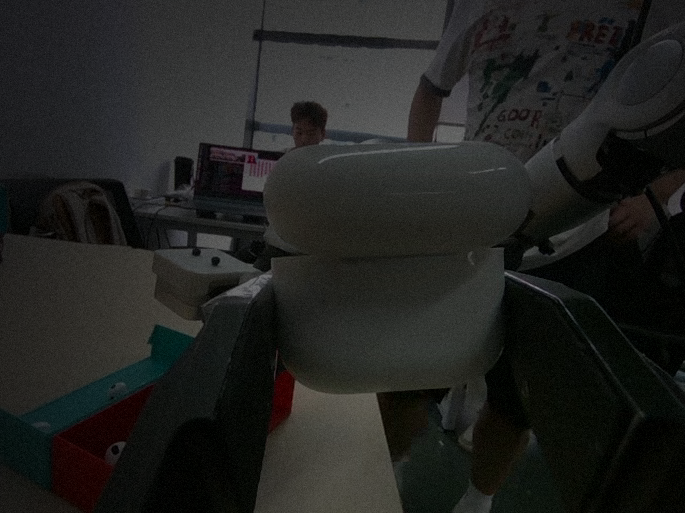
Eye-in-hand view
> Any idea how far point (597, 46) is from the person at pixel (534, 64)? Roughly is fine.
Approx. 0.11 m
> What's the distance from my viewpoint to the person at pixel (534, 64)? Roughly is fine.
Approx. 0.80 m
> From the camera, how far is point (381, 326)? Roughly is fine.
Approx. 0.09 m
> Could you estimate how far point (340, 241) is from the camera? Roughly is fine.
Approx. 0.08 m
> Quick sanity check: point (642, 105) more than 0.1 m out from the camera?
Yes
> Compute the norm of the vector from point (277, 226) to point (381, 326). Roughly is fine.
Approx. 0.03 m
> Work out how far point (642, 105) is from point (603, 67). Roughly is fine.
Approx. 0.66 m
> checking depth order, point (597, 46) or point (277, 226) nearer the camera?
Point (277, 226)
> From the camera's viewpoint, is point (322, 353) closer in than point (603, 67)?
Yes
